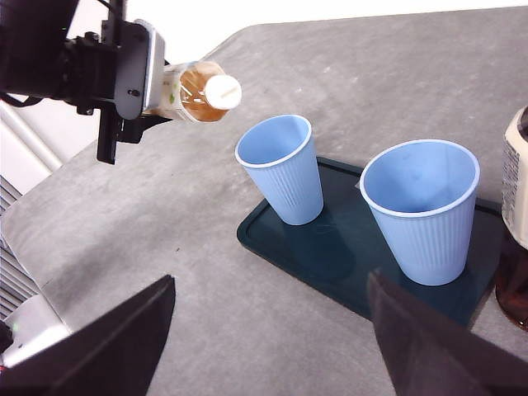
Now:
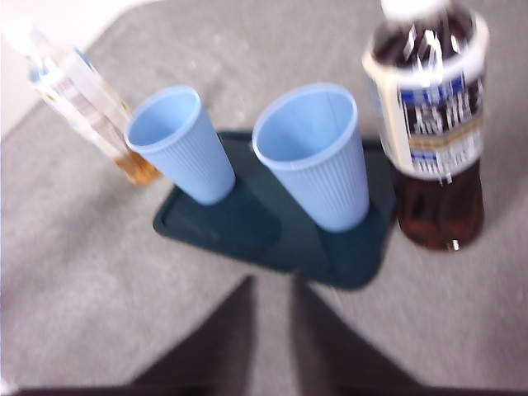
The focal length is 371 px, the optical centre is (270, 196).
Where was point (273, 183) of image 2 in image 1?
[362, 220]
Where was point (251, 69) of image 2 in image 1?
[356, 104]
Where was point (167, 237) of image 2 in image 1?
[248, 247]
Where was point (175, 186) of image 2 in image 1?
[265, 201]
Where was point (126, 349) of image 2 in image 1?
[192, 344]
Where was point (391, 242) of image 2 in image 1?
[482, 311]
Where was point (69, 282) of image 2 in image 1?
[152, 267]
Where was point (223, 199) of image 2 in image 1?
[306, 222]
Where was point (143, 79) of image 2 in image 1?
[250, 95]
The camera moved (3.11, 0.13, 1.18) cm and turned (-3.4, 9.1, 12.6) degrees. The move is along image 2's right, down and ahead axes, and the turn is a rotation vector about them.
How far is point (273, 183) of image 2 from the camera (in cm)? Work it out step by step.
Match in image 1: (362, 220)
Lens distortion: small
Without the rotation = (362, 220) rotated by (3.4, -9.1, -12.6) degrees = (302, 184)
Parallax in x = 302 − 273 = 29 px
Pixels from centre = 302 − 270 = 32 px
Depth = (focal length × move right − pixels from centre × move ahead) / parallax = (371 × 3.11 − 32 × 1.18) / 29 = (1153.81 − 37.76) / 29 = 1116.05 / 29 = 38.5 cm
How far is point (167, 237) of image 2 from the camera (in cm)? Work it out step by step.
Match in image 1: (248, 247)
Lens distortion: small
Without the rotation = (248, 247) rotated by (3.4, -9.1, -12.6) degrees = (198, 236)
Parallax in x = 198 − 167 = 31 px
Pixels from centre = 198 − 270 = -72 px
Depth = (focal length × move right − pixels from centre × move ahead) / parallax = (371 × 3.11 − (-72) × 1.18) / 31 = (1153.81 − (-84.96)) / 31 = 1238.77 / 31 = 40.0 cm
